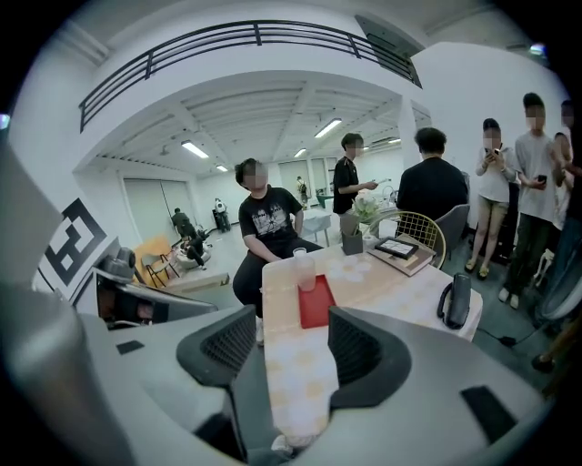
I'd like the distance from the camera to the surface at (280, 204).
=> 1.0 m
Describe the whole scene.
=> A wide fisheye view shows a table with a cup, a small tray, a plant, some flat items and a dark phone-like object, with two dark gripper fingers in front. A person in black sits beside the table, another sits with their back to the camera, and others stand nearby, some holding phones. The room has white walls, bright ceiling lights and a balcony with a black railing above.
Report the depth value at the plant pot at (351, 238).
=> 0.6 m
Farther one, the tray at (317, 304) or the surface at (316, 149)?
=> the surface at (316, 149)
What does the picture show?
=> A gripper reaches over a table with a checked cloth in a large white room, with several people sitting and standing around.
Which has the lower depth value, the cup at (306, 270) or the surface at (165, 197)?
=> the cup at (306, 270)
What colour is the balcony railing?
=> The balcony railing is black.
